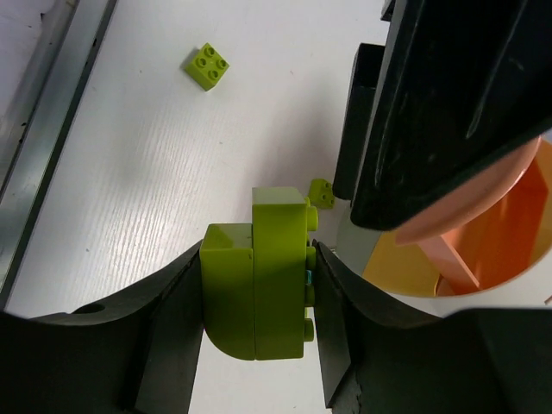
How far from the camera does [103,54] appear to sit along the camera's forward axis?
296 millimetres

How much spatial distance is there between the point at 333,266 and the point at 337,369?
1.29 inches

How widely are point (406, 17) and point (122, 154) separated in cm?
28.4

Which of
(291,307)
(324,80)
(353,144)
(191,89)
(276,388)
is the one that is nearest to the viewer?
(291,307)

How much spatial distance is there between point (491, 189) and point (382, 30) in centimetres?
42.4

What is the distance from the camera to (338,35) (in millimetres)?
483

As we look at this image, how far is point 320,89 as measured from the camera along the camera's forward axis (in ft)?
1.505

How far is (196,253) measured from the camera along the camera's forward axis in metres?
0.126

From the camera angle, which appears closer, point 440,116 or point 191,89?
point 440,116

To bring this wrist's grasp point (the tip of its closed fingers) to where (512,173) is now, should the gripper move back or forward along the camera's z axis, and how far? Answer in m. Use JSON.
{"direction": "forward", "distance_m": 0.081}

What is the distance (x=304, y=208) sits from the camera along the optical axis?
11.8cm

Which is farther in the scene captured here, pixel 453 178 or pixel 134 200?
pixel 134 200

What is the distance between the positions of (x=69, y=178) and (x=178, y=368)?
0.801 feet

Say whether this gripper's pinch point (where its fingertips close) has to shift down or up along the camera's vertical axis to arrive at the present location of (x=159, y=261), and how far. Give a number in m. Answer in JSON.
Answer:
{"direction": "down", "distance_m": 0.031}

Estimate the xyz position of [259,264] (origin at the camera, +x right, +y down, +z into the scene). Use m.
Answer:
(-0.006, 0.019, 0.121)

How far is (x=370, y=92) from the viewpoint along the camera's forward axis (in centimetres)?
16.4

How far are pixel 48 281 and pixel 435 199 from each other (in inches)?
11.54

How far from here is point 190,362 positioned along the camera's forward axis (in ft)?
0.359

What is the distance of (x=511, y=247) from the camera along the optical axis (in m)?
0.309

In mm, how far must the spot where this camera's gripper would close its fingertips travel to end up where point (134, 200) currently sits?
204

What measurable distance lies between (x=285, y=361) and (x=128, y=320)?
38.6 cm

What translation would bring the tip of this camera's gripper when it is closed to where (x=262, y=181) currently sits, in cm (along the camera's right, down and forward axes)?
(-1.0, -5.2, 24.9)

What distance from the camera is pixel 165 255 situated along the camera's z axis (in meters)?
0.326

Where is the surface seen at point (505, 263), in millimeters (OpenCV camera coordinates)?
(201, 45, 292)

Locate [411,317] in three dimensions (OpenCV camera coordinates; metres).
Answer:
(0.028, 0.022, 0.070)

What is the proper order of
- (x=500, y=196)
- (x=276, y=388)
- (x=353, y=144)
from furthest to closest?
(x=276, y=388), (x=500, y=196), (x=353, y=144)

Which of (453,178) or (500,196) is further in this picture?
(500,196)
